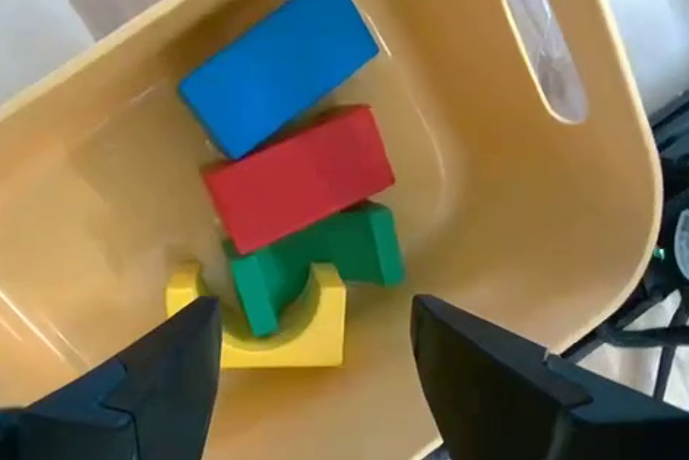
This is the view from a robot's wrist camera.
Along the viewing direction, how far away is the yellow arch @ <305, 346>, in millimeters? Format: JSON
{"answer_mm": 168}

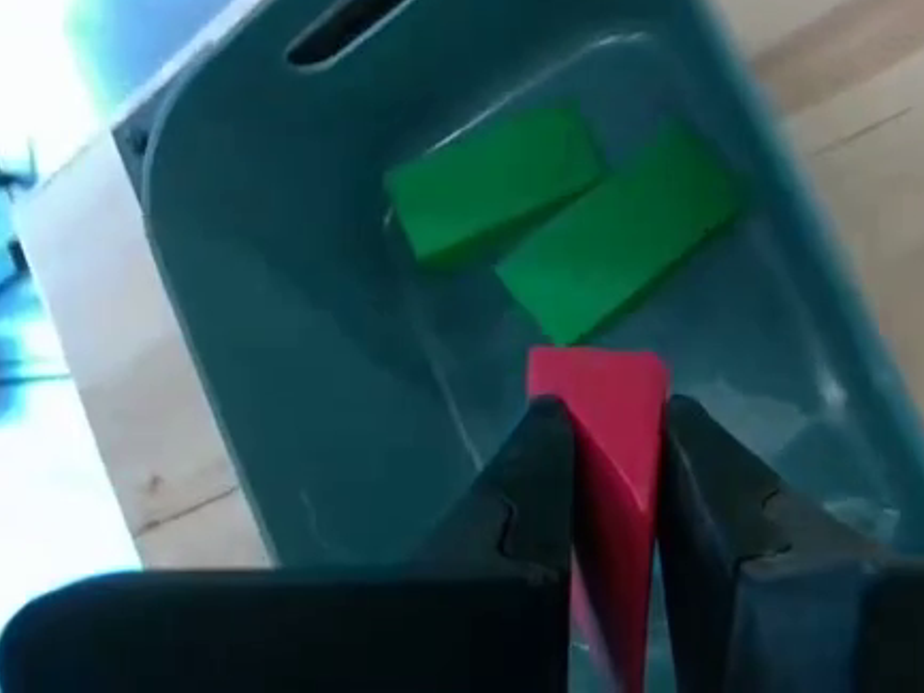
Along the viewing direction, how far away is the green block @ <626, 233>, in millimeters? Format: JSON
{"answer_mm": 199}

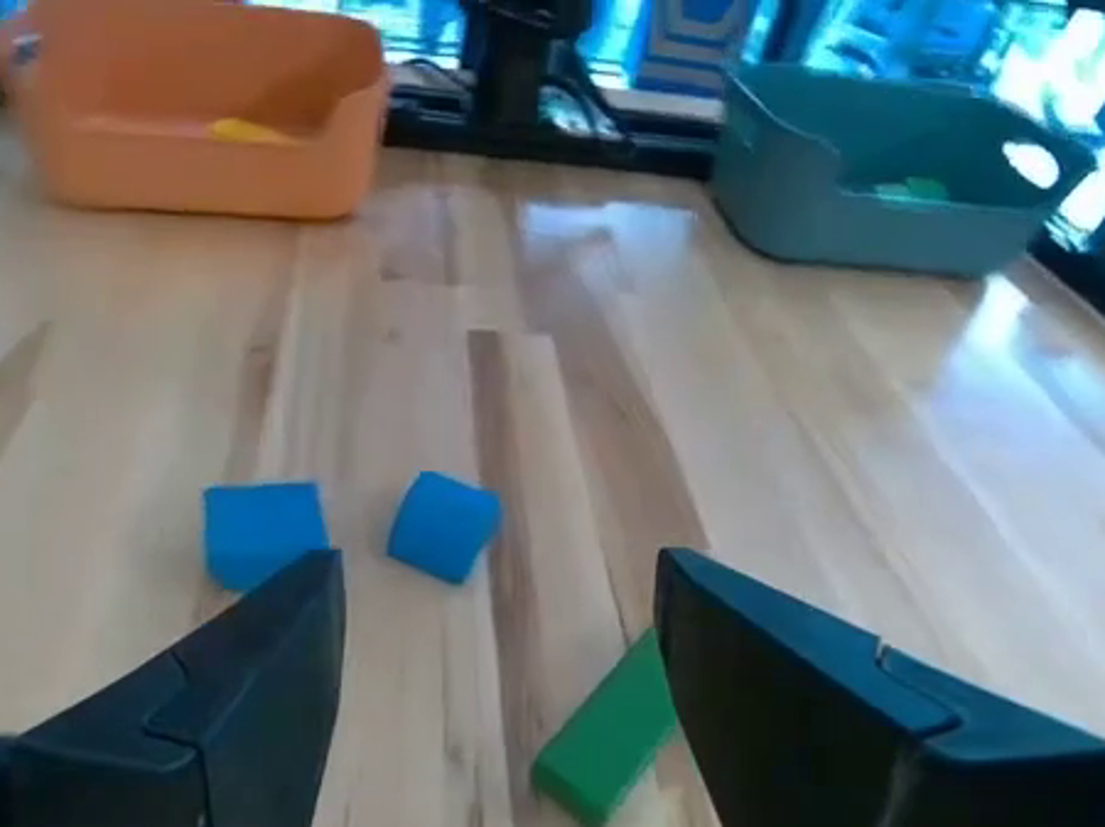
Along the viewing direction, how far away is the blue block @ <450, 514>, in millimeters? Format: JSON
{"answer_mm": 280}

